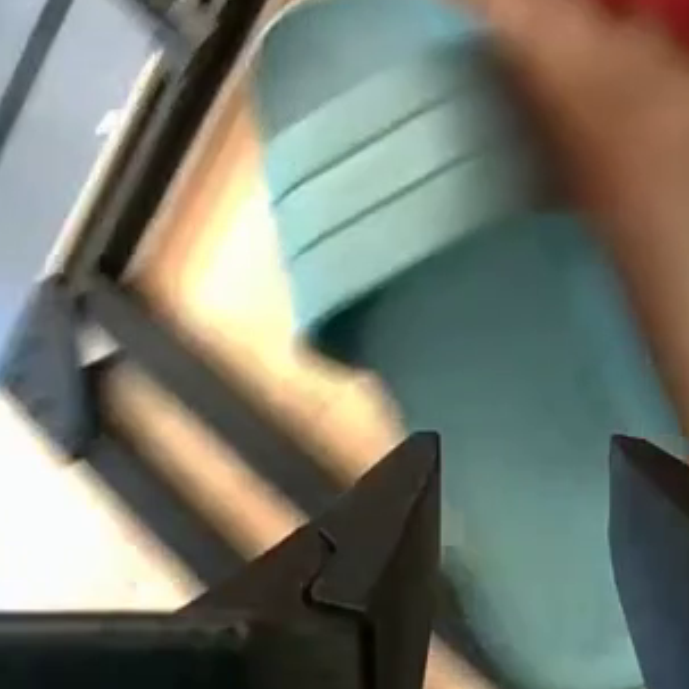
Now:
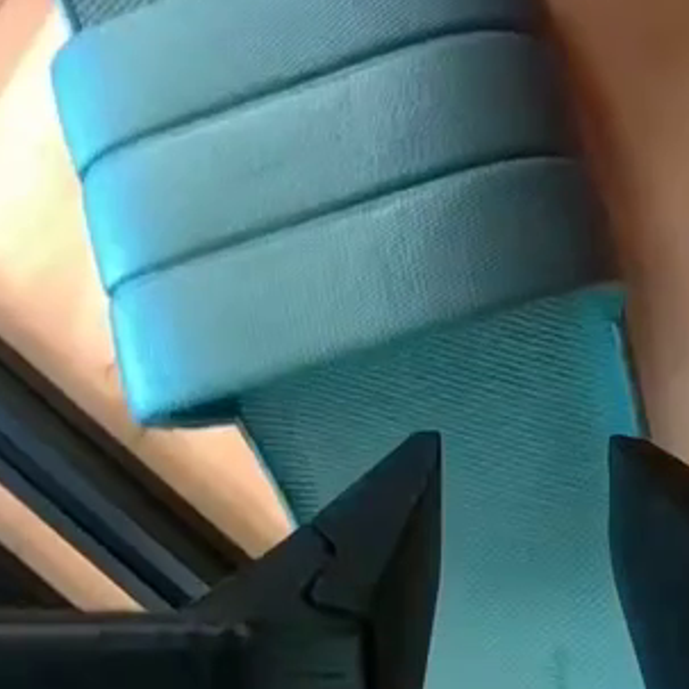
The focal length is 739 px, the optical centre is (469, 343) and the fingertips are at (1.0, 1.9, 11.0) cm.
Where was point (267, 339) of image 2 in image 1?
[367, 264]
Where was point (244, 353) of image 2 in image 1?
[354, 275]
